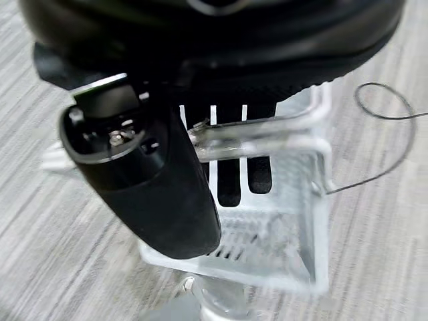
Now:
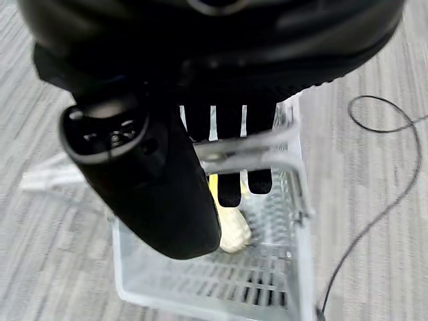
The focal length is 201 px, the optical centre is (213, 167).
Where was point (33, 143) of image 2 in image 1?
hidden
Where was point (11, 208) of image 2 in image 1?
[24, 116]
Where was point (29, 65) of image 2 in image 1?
hidden
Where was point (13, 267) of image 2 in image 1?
[13, 164]
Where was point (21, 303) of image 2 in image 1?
[13, 194]
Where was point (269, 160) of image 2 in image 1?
moved
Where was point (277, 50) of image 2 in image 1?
on the gripper
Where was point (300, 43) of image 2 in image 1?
on the gripper
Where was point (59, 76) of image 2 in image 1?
on the gripper
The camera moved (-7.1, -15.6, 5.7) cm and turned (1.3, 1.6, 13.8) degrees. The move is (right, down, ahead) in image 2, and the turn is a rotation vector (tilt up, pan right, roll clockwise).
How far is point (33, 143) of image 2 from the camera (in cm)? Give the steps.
Match in image 1: hidden, so can't triangulate
Depth: about 90.4 cm
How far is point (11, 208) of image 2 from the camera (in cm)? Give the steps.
Match in image 1: (24, 116)
Lens distortion: small
Without the rotation = (24, 116) rotated by (-1.3, -1.6, -13.8) degrees = (7, 168)
Shift in y = 168 - 208 = -40 px
Pixels from centre = 168 - 167 = 1 px
Depth = (focal length * move down - pixels from centre * move ahead) / shift = (201 * (-15.6) - 1 * 5.7) / (-40) = (-3135.6 - 5.7) / (-40) = -3141.3 / (-40) = 78.5 cm
